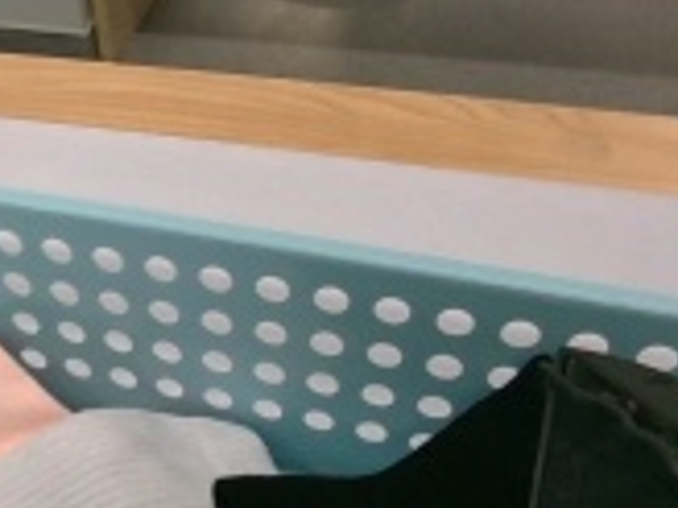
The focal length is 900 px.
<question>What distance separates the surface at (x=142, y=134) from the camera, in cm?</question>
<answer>39.6 centimeters.</answer>
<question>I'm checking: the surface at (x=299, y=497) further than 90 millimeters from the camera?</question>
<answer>Yes.</answer>
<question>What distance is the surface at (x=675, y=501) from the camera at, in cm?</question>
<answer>8.3 centimeters.</answer>
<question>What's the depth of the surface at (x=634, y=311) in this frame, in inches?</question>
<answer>8.4 inches.</answer>
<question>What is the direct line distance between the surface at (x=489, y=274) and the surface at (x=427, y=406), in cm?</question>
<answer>4.5 centimeters.</answer>
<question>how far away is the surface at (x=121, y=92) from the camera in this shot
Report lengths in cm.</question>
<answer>45.2 centimeters.</answer>
